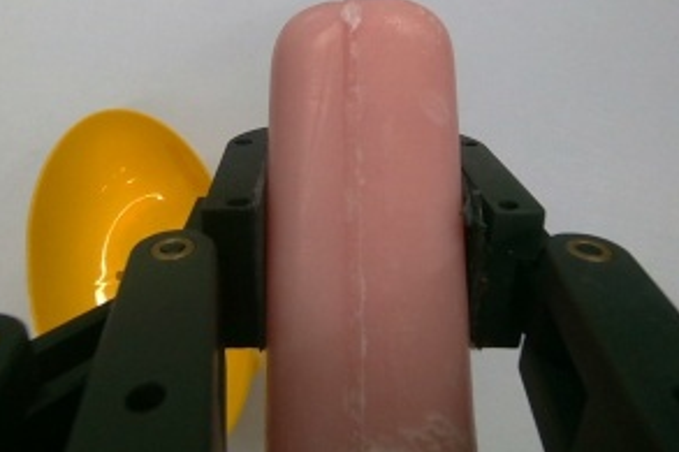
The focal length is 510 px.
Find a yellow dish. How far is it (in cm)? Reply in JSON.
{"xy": [123, 181], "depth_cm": 20.2}
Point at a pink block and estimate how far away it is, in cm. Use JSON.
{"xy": [369, 334], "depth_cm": 7.5}
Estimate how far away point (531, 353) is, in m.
0.079
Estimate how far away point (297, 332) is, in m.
0.078
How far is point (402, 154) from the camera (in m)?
0.082
